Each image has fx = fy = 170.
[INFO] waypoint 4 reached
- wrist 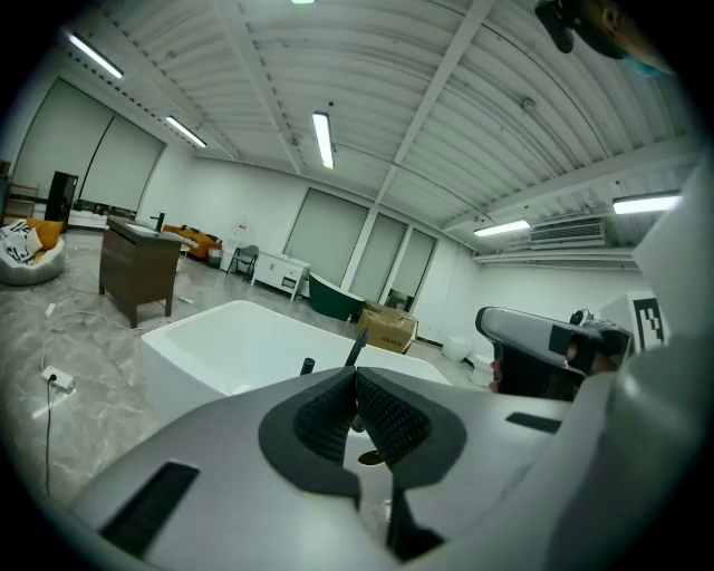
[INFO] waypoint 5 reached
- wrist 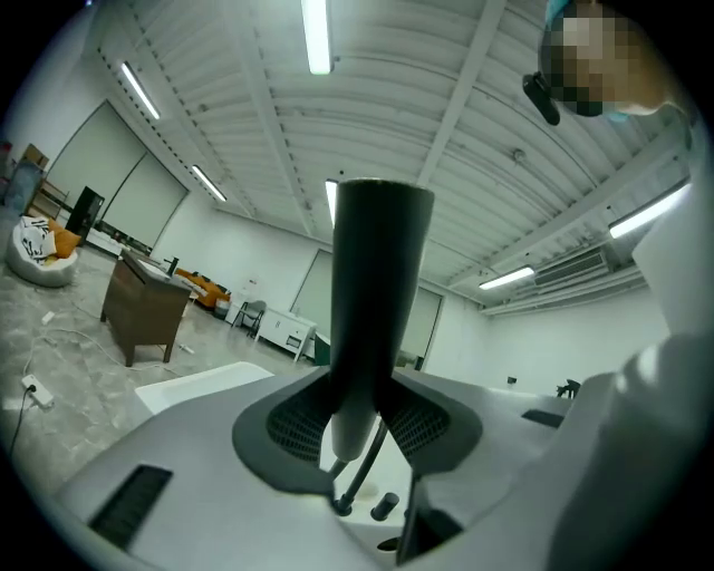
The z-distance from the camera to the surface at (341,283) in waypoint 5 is 8 centimetres.
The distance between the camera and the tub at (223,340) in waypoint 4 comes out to 77 centimetres.
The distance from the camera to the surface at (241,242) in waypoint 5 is 405 centimetres.
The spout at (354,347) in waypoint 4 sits 44 centimetres from the camera.
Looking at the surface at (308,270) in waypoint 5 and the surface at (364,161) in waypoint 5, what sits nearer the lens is the surface at (364,161) in waypoint 5.
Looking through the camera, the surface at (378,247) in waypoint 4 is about 394 centimetres away.
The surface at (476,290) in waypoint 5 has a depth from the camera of 368 centimetres.
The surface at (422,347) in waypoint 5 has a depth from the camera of 379 centimetres.
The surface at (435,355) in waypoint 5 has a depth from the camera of 368 centimetres.
